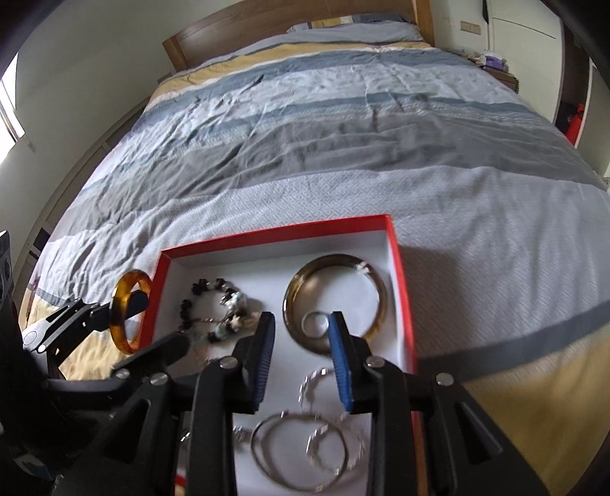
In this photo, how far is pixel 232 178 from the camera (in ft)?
0.955

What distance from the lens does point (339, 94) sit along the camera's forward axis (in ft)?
1.251

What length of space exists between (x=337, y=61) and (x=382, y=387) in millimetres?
863

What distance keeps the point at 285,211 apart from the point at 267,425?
19.0cm

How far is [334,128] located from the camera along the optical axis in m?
0.301

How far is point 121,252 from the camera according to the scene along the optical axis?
11.05 inches

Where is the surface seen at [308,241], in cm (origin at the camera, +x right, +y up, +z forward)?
(0.5, 1.2, 17.6)

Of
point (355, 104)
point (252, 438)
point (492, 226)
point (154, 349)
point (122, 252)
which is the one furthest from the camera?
point (355, 104)

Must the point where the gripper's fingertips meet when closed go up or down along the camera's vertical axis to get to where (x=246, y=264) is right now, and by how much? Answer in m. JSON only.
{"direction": "up", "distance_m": 0.029}

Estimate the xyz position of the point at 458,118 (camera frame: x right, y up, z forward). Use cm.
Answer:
(25.0, 22.1, 26.2)

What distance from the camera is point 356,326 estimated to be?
154 mm

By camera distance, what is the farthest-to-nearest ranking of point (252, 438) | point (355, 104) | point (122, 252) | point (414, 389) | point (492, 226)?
1. point (355, 104)
2. point (122, 252)
3. point (492, 226)
4. point (252, 438)
5. point (414, 389)

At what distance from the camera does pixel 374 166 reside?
0.229 metres

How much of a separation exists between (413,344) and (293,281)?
0.323ft

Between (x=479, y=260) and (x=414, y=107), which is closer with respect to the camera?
(x=479, y=260)

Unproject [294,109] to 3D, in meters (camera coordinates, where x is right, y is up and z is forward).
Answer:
(-0.013, 0.276, 0.378)

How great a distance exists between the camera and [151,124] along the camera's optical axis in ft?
2.486

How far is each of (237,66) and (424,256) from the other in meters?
1.269

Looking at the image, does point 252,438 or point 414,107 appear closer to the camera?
point 252,438

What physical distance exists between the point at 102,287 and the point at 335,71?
0.721m

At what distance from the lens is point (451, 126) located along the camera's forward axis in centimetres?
25.0

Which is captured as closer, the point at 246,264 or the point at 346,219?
the point at 346,219

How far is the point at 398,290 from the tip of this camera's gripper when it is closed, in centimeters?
5.9

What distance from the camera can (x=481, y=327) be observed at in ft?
0.405

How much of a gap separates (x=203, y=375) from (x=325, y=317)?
0.356ft

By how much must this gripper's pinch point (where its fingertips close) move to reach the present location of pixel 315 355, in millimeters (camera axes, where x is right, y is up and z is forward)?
(8, -32, 23)

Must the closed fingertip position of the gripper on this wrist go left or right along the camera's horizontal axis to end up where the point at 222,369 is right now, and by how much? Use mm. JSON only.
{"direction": "left", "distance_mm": 29}
